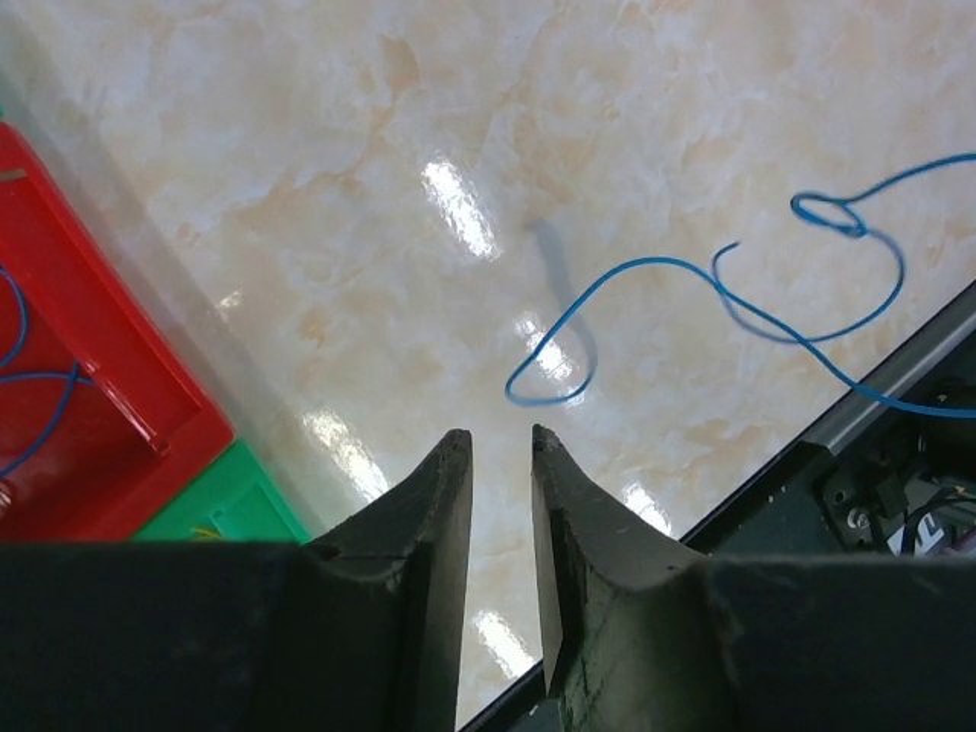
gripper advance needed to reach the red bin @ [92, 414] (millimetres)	45
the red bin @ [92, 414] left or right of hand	left
